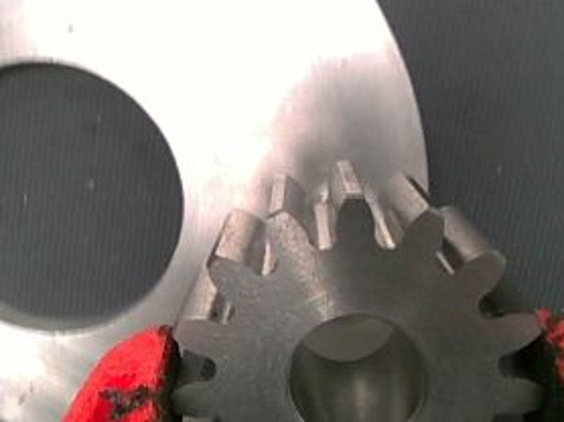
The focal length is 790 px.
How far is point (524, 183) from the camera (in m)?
0.14
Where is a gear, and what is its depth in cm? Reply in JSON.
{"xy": [305, 388], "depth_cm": 9.1}
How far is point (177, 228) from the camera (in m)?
0.15
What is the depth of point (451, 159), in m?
0.14
